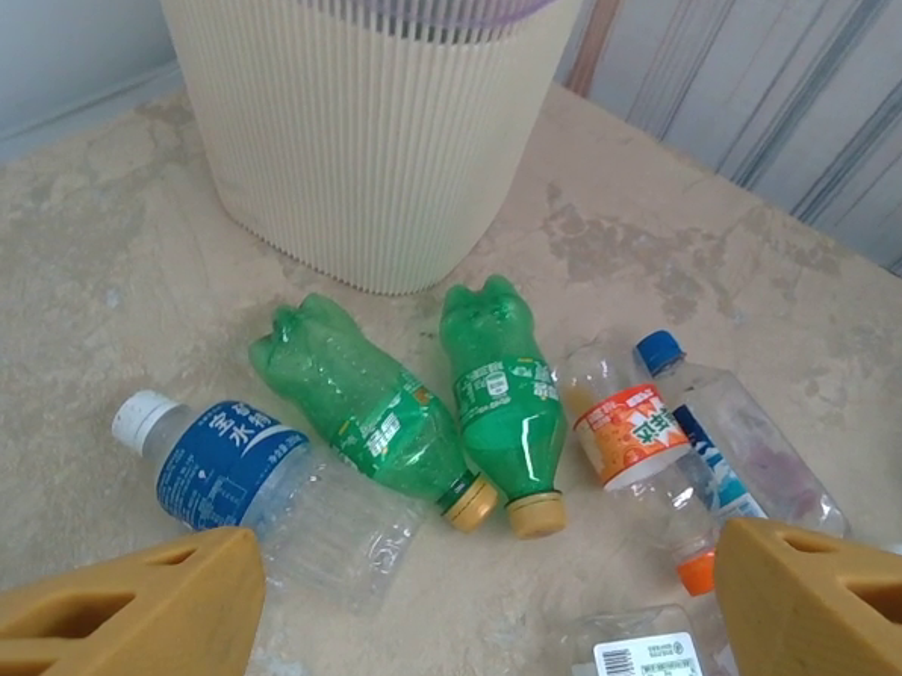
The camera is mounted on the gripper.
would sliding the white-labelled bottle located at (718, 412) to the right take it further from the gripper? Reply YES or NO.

YES

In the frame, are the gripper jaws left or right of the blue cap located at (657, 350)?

left

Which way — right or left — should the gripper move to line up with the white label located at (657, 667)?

right

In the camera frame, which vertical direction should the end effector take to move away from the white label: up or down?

up

